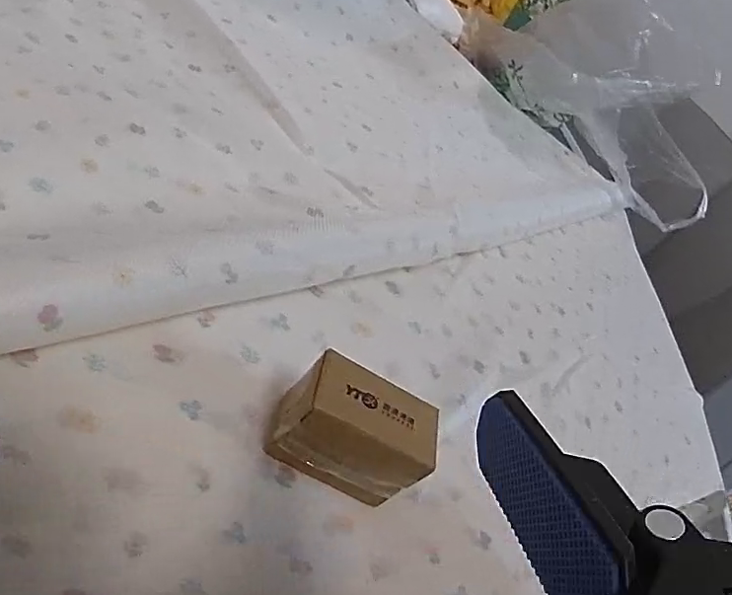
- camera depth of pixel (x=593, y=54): 481 mm.
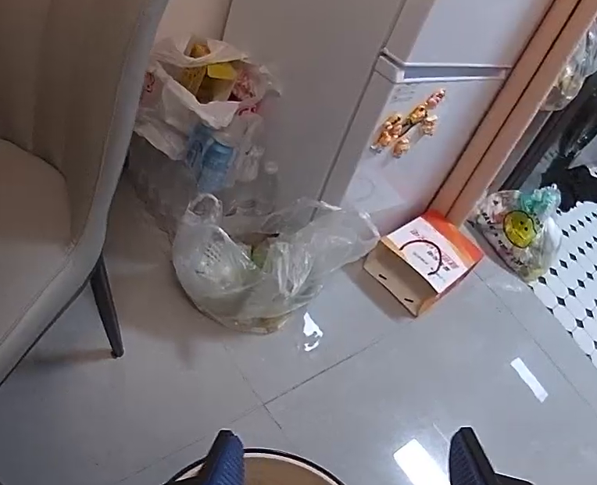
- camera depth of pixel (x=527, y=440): 1028 mm.
